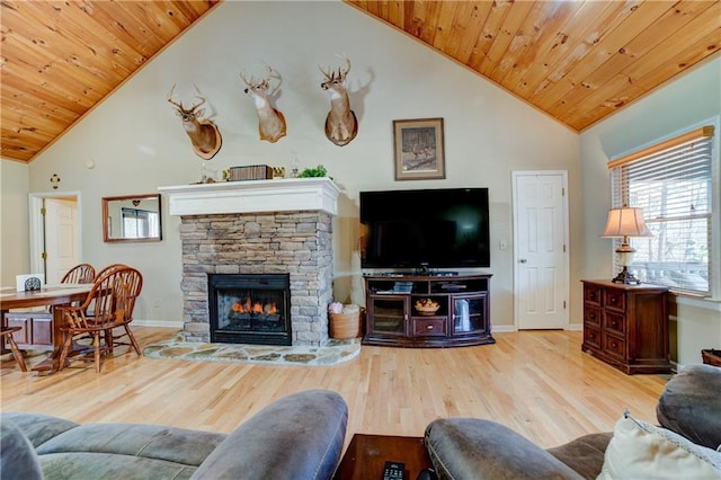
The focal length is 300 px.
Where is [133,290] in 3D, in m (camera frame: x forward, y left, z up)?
(3.18, 2.38, -0.53)

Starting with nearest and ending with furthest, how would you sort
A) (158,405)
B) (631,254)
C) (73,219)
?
(158,405), (631,254), (73,219)

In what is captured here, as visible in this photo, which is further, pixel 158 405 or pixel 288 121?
pixel 288 121

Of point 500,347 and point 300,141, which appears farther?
point 300,141

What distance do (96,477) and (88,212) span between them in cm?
500

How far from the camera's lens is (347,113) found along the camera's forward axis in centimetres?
377

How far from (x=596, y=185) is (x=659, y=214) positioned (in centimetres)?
84

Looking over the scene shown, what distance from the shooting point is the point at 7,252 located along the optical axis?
4.46 metres

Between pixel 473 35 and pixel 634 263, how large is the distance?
2926 mm

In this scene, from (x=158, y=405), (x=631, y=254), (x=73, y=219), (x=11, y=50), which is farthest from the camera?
(x=73, y=219)

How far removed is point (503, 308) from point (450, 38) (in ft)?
10.9

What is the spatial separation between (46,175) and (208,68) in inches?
121

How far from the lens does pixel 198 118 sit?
4062 millimetres

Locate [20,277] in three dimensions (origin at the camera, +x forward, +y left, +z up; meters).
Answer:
(2.98, 3.34, -0.37)

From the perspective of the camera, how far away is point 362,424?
192 centimetres

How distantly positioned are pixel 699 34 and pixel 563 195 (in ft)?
6.07

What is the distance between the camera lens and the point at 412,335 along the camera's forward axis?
334 cm

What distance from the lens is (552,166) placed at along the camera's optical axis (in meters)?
3.80

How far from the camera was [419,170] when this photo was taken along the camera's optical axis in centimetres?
389

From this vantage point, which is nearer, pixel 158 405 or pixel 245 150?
pixel 158 405

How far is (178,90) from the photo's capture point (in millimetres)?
4258

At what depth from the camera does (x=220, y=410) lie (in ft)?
6.92

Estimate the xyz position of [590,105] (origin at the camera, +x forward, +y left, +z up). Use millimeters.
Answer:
(3297, -2507, 1465)
